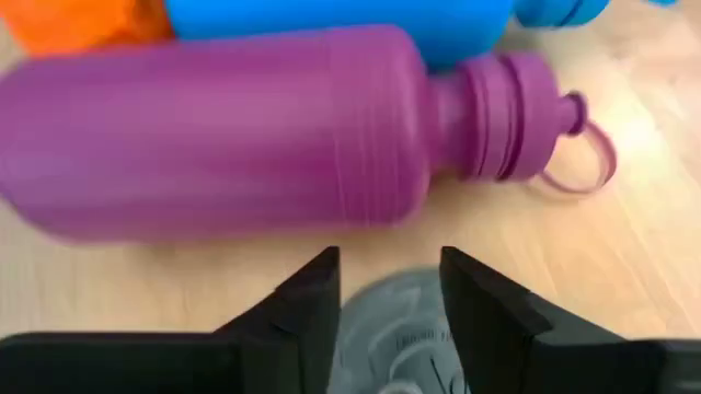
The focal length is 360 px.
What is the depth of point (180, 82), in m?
0.11
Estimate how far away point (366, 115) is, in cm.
11.1
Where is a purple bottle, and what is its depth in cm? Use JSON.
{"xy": [181, 140], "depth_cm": 11.0}
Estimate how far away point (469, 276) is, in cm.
8.3
